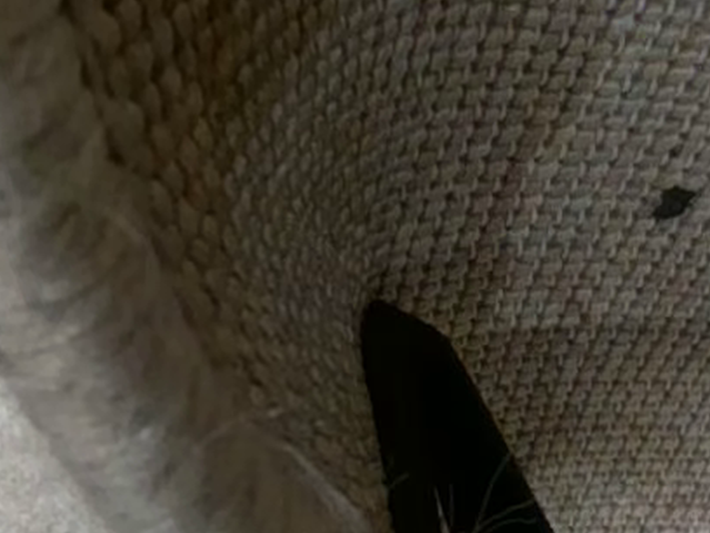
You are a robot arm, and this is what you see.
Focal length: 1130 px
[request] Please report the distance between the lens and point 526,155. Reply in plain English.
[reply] Approximately 140 mm.
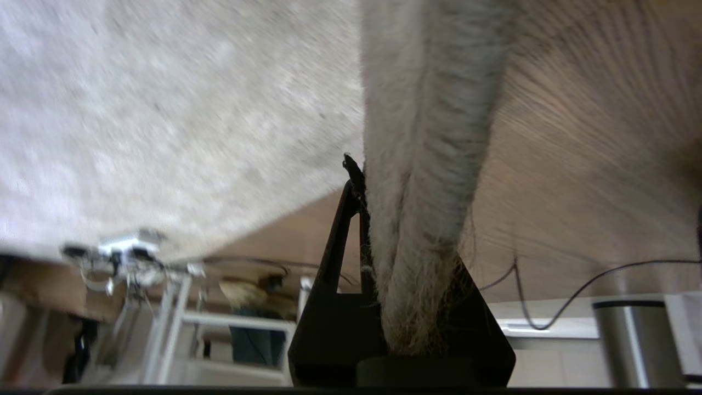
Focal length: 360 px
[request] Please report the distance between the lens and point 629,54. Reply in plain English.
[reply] Approximately 270 mm.
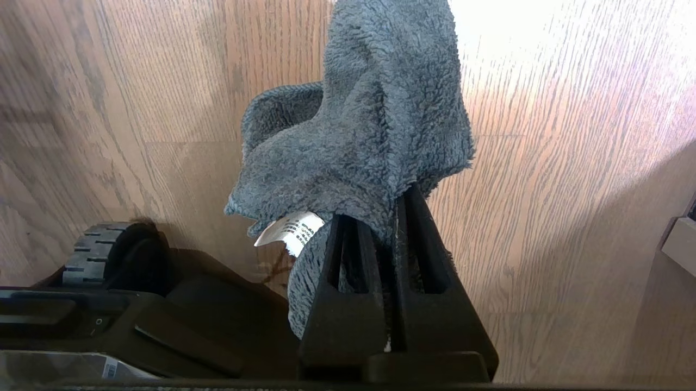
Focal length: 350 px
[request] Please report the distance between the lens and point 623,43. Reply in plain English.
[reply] Approximately 406 mm.
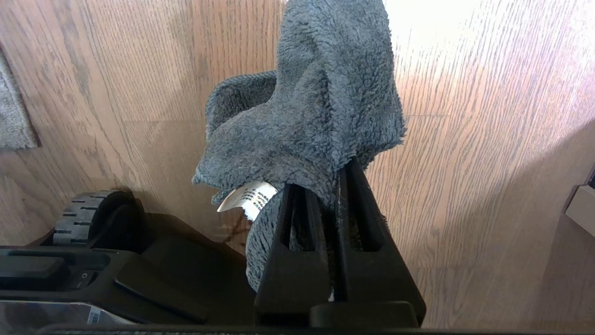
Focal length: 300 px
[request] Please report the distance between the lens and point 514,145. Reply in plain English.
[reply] Approximately 476 mm.
